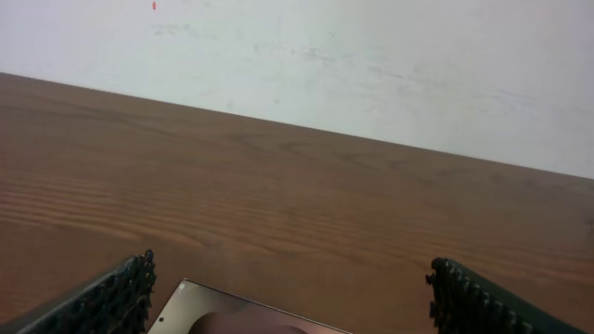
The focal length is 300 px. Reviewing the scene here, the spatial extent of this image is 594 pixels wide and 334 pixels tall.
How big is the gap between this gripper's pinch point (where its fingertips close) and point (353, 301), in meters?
0.223

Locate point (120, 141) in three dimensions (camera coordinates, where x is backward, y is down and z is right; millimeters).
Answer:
(-427, -37, -256)

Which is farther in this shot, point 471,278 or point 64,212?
point 64,212

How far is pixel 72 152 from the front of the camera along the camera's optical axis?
38.3 cm

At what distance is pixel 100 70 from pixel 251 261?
461 millimetres

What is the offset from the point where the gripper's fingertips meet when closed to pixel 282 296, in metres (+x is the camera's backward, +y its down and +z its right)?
(-0.183, 0.086, -0.015)

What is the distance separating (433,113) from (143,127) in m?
0.558

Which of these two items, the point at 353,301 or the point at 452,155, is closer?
the point at 353,301

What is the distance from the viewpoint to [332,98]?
23.49 inches

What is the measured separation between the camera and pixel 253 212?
1.197ft

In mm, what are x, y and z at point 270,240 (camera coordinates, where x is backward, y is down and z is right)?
(-334, 81, -32)

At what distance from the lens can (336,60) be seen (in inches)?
21.97

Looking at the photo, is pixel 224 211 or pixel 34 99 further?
pixel 34 99

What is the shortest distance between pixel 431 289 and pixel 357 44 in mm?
421

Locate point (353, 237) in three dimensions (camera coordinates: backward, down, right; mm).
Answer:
(-368, 86, 65)

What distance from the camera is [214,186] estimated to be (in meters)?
0.391

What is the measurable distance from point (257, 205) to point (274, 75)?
11.21 inches

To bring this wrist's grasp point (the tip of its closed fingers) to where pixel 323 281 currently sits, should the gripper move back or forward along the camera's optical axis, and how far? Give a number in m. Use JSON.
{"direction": "forward", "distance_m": 0.207}

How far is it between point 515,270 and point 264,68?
1.626 feet

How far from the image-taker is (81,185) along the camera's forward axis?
1.107 ft

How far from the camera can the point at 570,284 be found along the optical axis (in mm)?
388

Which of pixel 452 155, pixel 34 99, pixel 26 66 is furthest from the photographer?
pixel 452 155

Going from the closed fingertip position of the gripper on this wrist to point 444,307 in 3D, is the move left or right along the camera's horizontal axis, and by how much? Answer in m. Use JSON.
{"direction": "right", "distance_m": 0.044}

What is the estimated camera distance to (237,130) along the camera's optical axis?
21.25 inches

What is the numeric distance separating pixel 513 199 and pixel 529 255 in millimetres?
170

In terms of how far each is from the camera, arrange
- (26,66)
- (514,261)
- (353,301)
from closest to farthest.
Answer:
(353,301), (514,261), (26,66)

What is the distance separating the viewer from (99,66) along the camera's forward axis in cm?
52.3
